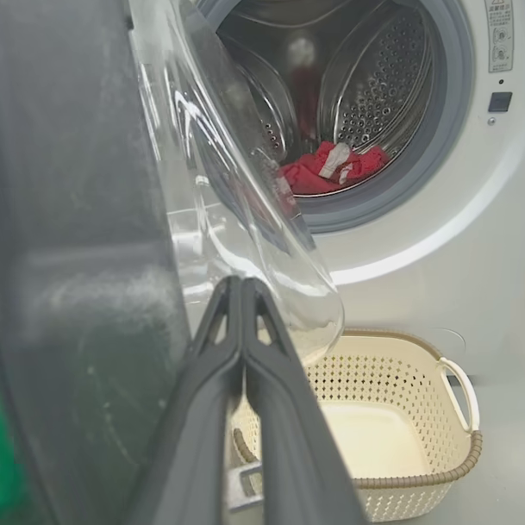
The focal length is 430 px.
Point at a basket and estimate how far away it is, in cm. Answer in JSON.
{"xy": [409, 440], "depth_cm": 56.1}
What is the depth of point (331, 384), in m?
0.608
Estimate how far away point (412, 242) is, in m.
0.524
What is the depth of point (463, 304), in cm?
55.3
